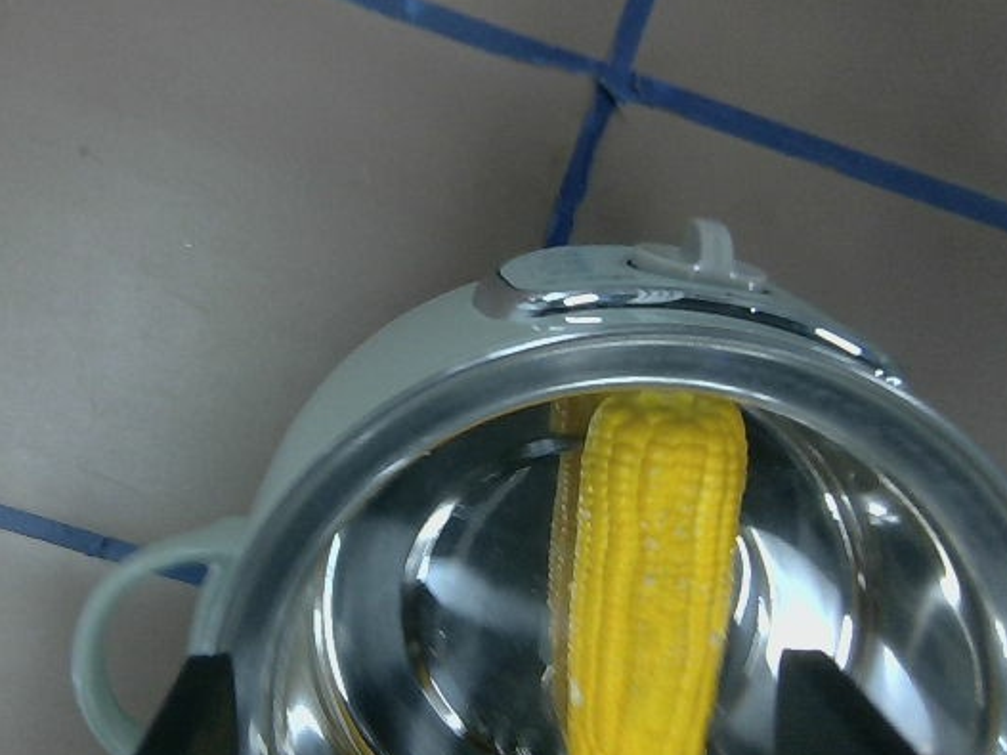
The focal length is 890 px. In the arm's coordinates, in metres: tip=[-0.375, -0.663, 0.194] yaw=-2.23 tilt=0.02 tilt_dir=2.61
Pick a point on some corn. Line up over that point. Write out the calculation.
Corn: pixel (664, 457)
Spot straight below the gripper: (466, 460)
Offset right in the image: about 0.054 m
Offset up in the image: about 0.014 m
Image right, in the arm's axes = (cos(yaw), sin(yaw)) = (cos(-2.23), sin(-2.23)) = (-0.612, -0.790)
Image up, in the arm's axes = (-sin(yaw), cos(yaw)) = (0.790, -0.612)
Move = offset right * image right + offset up * image up = 0.054 * (-0.612, -0.790) + 0.014 * (0.790, -0.612) = (-0.022, -0.051) m
New position = tip + move = (-0.375, -0.663) + (-0.022, -0.051) = (-0.397, -0.714) m
Length of the move = sqrt((-0.022)^2 + (-0.051)^2) = 0.056 m
Lined up already (within 0.02 m)? 0.056 >= 0.02, so no
